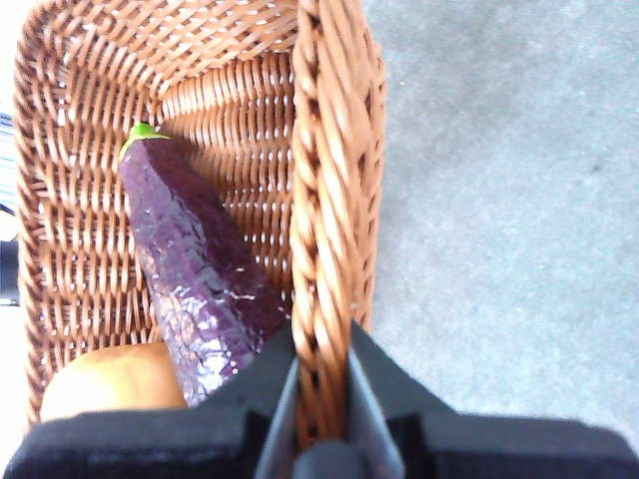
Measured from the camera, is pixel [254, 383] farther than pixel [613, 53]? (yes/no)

No.

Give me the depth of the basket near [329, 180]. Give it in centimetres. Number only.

9.9

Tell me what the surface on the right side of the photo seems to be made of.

It looks like grey concrete or a similar speckled stone-like material.

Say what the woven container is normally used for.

Holding or carrying items

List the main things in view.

Wicker basket, eggplant, rounded orange-tan item, dark gripper jaws, grey surface

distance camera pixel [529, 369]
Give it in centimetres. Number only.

22.5

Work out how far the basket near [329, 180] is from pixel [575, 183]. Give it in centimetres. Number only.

17.2

